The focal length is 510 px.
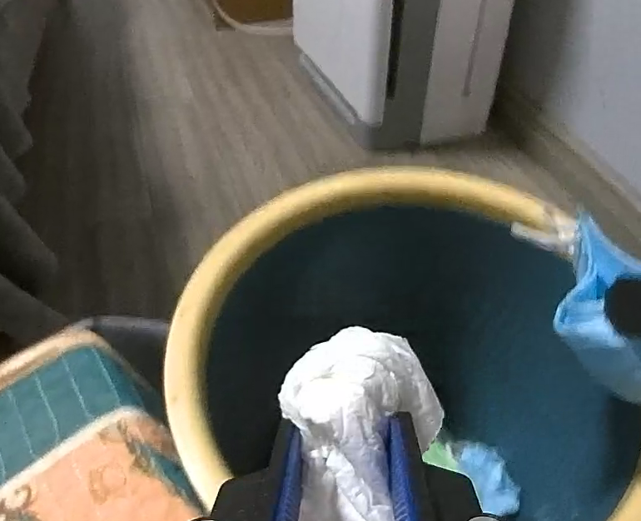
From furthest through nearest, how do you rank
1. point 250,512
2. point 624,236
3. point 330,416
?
1. point 624,236
2. point 330,416
3. point 250,512

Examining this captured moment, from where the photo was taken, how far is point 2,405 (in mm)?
234

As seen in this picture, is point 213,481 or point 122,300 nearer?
point 213,481

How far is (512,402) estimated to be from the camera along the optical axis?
0.366 meters

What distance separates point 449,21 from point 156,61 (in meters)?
0.694

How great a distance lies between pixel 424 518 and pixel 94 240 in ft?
2.239

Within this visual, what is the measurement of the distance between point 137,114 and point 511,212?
796 mm

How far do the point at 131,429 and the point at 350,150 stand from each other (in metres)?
0.645

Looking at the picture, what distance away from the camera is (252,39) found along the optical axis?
3.737ft

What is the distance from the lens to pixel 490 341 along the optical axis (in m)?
0.368

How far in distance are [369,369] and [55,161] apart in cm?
86.4

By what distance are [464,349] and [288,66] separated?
0.815 m

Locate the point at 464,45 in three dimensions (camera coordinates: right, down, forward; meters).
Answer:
(0.212, -0.329, 0.706)

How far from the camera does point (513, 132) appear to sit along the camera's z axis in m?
0.839

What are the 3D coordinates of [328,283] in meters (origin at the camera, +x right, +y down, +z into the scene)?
(0.005, 0.015, 0.335)

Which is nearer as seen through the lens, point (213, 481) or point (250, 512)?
point (250, 512)

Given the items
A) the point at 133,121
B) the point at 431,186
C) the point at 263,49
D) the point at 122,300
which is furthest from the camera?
the point at 263,49

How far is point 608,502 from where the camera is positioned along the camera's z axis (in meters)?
0.203

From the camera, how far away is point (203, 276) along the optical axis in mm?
259

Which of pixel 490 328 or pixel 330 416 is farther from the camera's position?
pixel 490 328

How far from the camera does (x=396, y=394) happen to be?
119mm

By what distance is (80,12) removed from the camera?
1.410 metres

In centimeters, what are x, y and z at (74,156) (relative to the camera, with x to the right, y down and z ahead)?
(-42.8, -18.7, 81.1)
